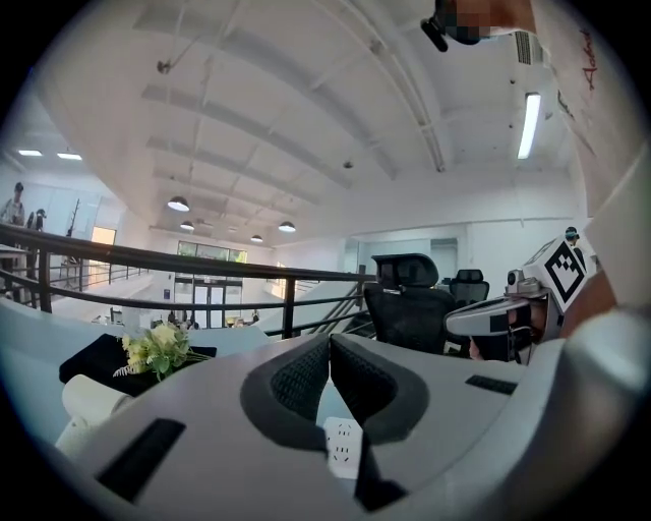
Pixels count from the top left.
distance camera the surface at (327, 313)
1) 10.5 feet
2) 16.2 feet
3) 25.2 feet
4) 6.8 feet
1)
What's the range from the camera to the surface at (420, 216)?
1) 4.8 feet
2) 10.5 feet
2)
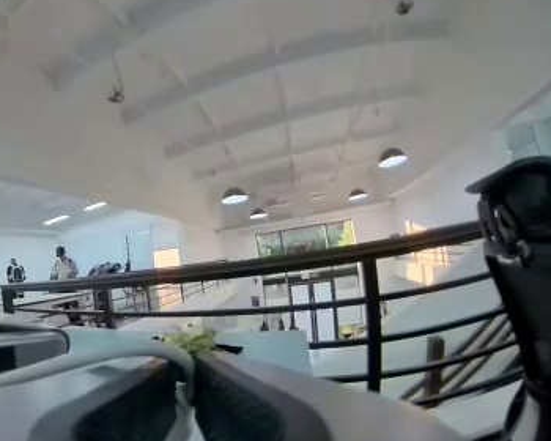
distance camera the round lamp at (391, 158)
1) 42.6 feet
2) 14.3 feet
3) 29.6 feet
4) 20.5 feet
2)
What's the range from the camera to the surface at (342, 33)?
1) 10.4 feet
2) 5.4 feet
1)
